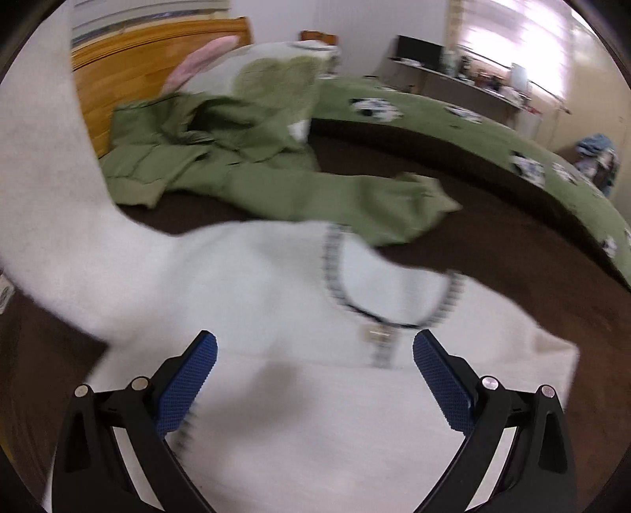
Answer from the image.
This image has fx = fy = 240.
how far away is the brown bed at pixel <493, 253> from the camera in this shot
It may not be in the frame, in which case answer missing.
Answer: Approximately 315 mm.
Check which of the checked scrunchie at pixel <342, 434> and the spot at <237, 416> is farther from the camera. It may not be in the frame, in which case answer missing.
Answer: missing
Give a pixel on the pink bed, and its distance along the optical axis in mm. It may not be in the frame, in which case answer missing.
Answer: missing
